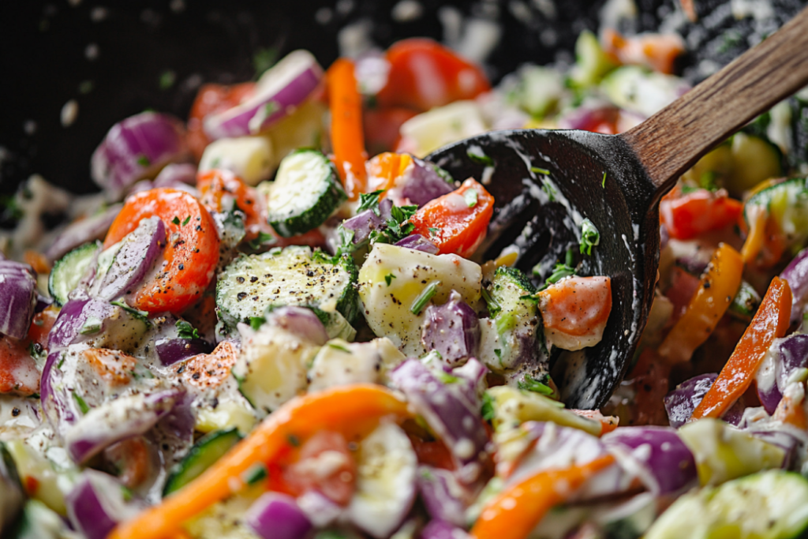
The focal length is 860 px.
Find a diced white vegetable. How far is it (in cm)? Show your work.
Position in the image: (409, 289)
Opposite edges: (362, 311), (476, 264)
Span in the image = sqrt((476 - 362)^2 + (311 - 264)^2) = 123 px
True span: about 3.0 cm
Distance from the camera = focal length * true span / span in the image = 860 * 3.0 / 123 = 21.0 cm
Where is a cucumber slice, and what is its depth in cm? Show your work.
Position in the image: (287, 284)
Opposite edges: (215, 290), (357, 279)
Span in the image = sqrt((357 - 215)^2 + (290 - 279)^2) = 142 px
True span: about 3.5 cm
Distance from the camera = focal length * true span / span in the image = 860 * 3.5 / 142 = 21.2 cm
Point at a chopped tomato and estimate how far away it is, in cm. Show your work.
Position in the image: (178, 247)
Opposite edges: (161, 189), (183, 308)
Span in the image = sqrt((183 - 161)^2 + (308 - 189)^2) = 121 px
True span: about 3.1 cm
Distance from the camera = focal length * true span / span in the image = 860 * 3.1 / 121 = 22.0 cm
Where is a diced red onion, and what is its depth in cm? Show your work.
Position in the image: (446, 415)
Opposite edges: (404, 362), (481, 470)
Span in the image = sqrt((481 - 404)^2 + (470 - 362)^2) = 133 px
True span: about 2.7 cm
Distance from the camera = focal length * true span / span in the image = 860 * 2.7 / 133 = 17.5 cm
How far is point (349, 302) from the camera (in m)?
0.210
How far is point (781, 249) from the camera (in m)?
0.247
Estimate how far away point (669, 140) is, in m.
0.195
